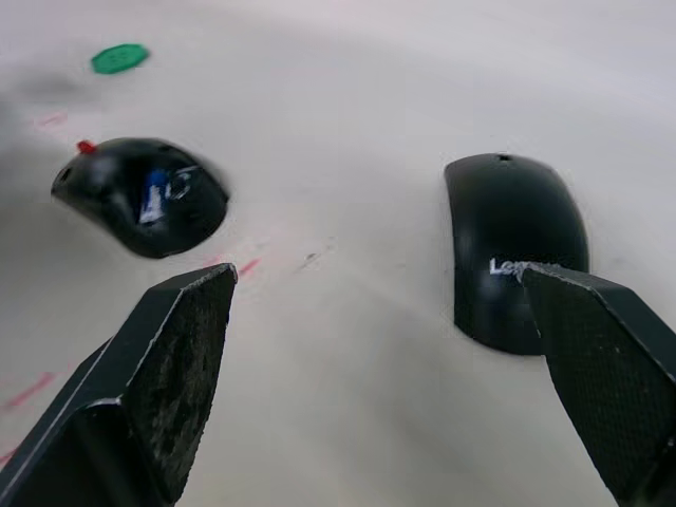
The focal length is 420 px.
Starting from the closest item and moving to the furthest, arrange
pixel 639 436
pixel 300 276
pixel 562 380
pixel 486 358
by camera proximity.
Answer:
1. pixel 639 436
2. pixel 562 380
3. pixel 486 358
4. pixel 300 276

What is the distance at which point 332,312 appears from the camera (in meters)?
0.184

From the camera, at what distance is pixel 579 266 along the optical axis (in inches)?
6.60

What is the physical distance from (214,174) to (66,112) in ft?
0.533

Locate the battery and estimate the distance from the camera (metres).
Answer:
(156, 195), 0.207 metres

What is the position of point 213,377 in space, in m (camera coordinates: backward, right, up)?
(-0.084, -0.025, -0.026)

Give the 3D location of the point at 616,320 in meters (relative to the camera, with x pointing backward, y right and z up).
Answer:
(-0.066, 0.045, -0.011)

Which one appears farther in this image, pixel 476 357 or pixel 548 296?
pixel 476 357

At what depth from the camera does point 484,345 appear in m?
0.169

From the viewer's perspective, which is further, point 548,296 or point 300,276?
point 300,276

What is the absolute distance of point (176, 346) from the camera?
67 mm

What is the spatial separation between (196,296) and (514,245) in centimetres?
13.5

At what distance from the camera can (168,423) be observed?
6.4 centimetres

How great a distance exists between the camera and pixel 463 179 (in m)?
0.204

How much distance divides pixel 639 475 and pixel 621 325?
22 mm

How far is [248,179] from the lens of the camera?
0.821 feet

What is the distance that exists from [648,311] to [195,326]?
0.077m

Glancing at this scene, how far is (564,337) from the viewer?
8.1 cm
